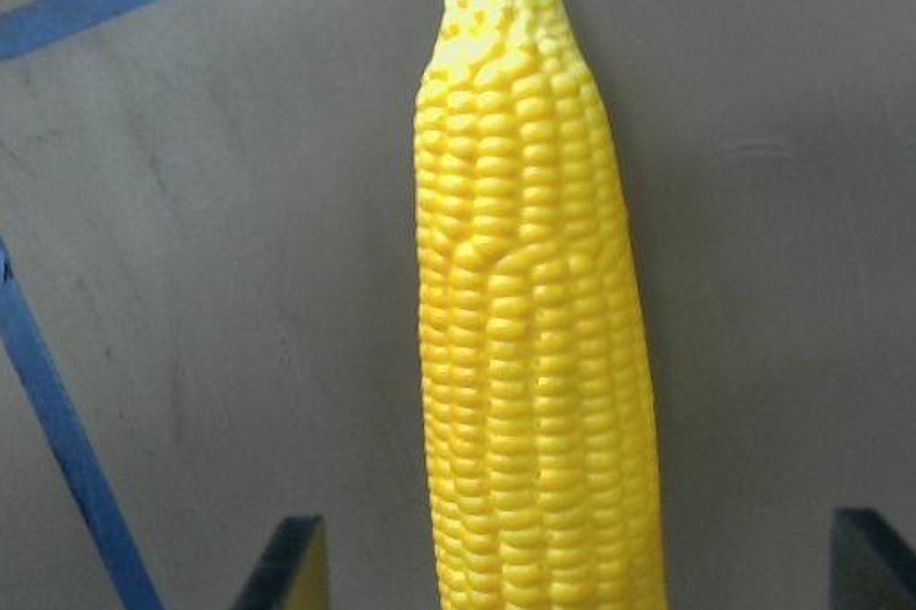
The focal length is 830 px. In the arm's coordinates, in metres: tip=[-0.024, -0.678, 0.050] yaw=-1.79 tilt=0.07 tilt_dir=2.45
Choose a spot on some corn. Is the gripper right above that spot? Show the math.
Corn: pixel (532, 338)
Where the gripper would land: (571, 532)
Error right in the image ≈ -0.008 m
Error up in the image ≈ 0.039 m
Image right, in the arm's axes = (cos(yaw), sin(yaw)) = (cos(-1.79), sin(-1.79)) = (-0.217, -0.976)
Image up, in the arm's axes = (-sin(yaw), cos(yaw)) = (0.976, -0.217)
Move = error right · image right + error up · image up = -0.008 · (-0.217, -0.976) + 0.039 · (0.976, -0.217) = (0.040, -0.001) m
Target = tip + move = (-0.024, -0.678) + (0.040, -0.001) = (0.016, -0.679) m
Distance to move = √(0.040² + (-0.001)²) = 0.040 m
Lined up (within 0.02 m)? 0.040 ≥ 0.02, so no
